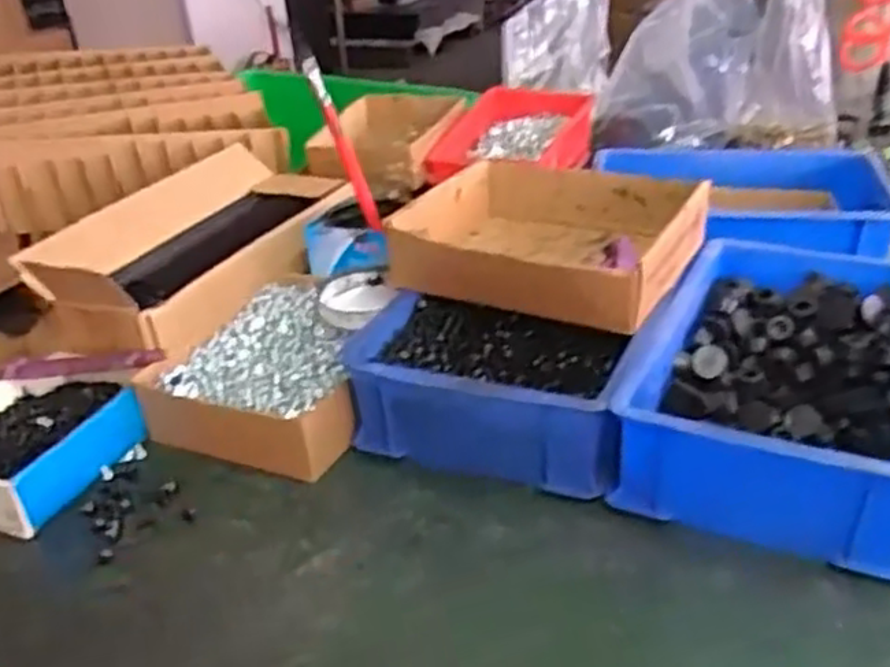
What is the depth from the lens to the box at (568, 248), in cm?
70.9
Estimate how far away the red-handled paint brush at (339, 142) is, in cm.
71.8
